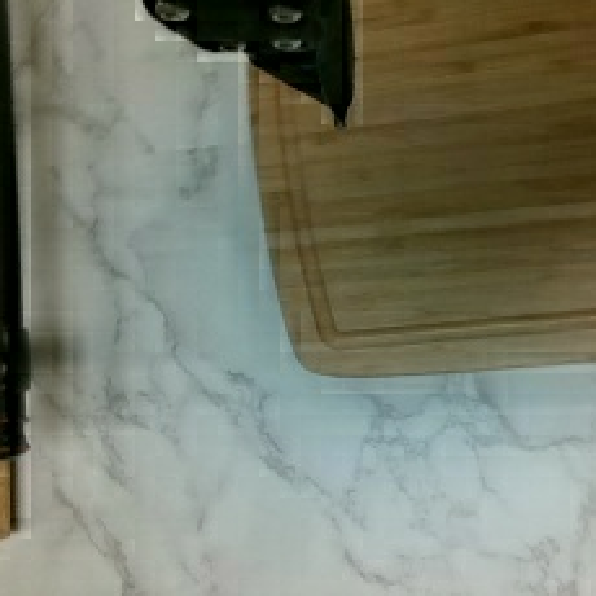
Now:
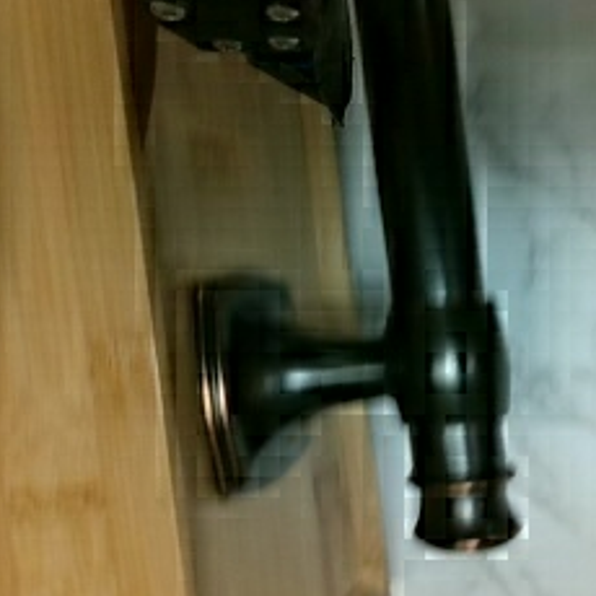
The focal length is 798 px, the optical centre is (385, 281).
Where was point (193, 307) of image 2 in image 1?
out of view
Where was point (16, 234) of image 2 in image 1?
out of view
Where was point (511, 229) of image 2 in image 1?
[108, 307]
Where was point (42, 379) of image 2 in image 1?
out of view
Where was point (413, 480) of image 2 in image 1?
out of view
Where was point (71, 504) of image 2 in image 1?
out of view
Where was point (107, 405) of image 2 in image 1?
out of view
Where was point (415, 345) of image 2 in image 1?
out of view
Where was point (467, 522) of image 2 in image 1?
out of view
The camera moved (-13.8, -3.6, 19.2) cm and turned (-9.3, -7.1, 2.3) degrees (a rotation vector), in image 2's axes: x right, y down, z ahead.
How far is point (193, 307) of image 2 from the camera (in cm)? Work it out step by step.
In image 1: out of view, so can't triangulate
Estimated depth: about 16.8 cm
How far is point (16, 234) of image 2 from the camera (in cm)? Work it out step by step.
In image 1: out of view, so can't triangulate
Estimated depth: about 15.2 cm
